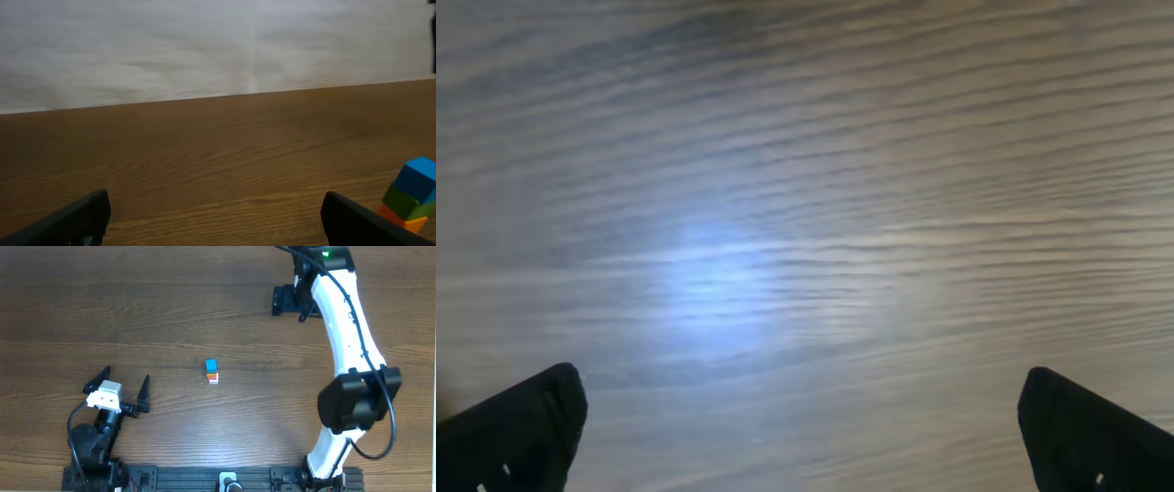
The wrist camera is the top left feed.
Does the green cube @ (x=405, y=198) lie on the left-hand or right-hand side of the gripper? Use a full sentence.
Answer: The green cube @ (x=405, y=198) is positioned to the gripper's right.
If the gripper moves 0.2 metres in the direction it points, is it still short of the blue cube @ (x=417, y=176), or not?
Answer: No.
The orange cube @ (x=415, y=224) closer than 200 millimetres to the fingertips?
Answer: No.
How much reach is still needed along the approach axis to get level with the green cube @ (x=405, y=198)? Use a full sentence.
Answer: Looking down the gripper's axis, the fingertips are behind the green cube @ (x=405, y=198) by 103 millimetres.
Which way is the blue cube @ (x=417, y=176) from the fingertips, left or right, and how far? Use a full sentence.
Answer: Seen from the wrist camera, the blue cube @ (x=417, y=176) is offset from the fingertips by 186 millimetres right.
